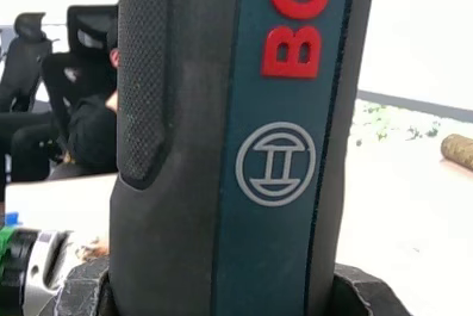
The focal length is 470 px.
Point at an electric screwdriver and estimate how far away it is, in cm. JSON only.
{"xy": [243, 28], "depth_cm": 5.7}
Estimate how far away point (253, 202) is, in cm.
6.2
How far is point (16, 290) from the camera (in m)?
0.247
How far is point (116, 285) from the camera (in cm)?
7.5
